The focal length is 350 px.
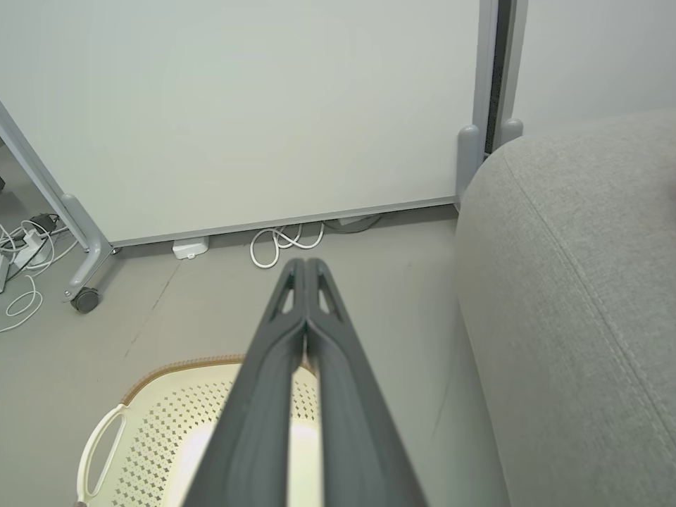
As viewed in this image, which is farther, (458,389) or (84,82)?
(84,82)

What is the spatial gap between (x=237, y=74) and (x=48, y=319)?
785 mm

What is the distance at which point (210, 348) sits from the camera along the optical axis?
673 mm

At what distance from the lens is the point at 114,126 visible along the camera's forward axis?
2.233 feet

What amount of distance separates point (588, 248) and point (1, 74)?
3.264 ft

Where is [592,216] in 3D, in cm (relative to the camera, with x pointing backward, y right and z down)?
(-28.8, 20.4, -3.0)

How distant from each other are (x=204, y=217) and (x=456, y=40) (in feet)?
2.140

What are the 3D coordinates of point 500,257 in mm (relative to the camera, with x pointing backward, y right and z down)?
(-353, 160, 4)

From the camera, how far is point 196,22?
0.563 meters

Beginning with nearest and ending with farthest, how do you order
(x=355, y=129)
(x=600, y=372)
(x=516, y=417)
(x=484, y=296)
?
(x=600, y=372)
(x=516, y=417)
(x=484, y=296)
(x=355, y=129)

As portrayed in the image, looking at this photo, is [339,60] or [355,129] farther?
[355,129]

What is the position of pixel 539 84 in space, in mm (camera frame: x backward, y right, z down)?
(-641, 366, -308)

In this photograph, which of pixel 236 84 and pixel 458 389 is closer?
pixel 458 389

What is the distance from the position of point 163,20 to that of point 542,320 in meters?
0.710

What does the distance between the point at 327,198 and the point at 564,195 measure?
1.766ft

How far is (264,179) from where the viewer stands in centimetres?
76.9

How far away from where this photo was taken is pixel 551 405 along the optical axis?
249 mm

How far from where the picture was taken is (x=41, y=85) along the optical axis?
0.622 m

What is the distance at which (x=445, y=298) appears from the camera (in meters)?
0.689

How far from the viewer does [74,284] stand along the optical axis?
2.574ft

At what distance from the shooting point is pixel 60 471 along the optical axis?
526mm

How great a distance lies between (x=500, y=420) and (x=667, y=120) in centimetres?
35.5

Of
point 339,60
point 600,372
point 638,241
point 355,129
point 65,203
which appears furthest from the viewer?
point 65,203
